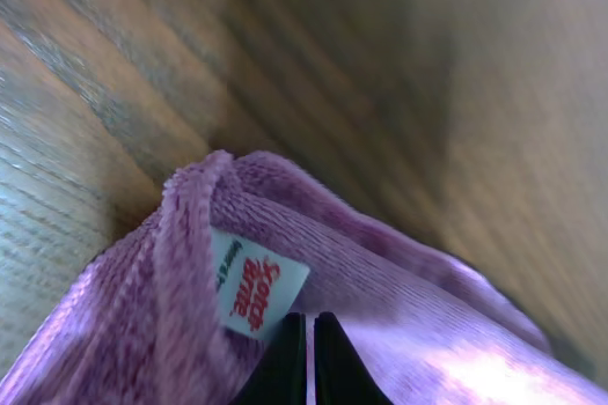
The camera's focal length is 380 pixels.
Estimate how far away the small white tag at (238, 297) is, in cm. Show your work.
Physical size ≈ 2.3 cm
Edges: (226, 325), (262, 246)
Size in the image = √((262 - 226)² + (325 - 246)²) = 87 px
Distance from the camera = focal length · physical size / size in the image = 380 · 2.3 / 87 = 10.0 cm
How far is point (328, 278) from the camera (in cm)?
12.2
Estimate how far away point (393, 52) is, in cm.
12.7
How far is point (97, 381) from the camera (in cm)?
8.9
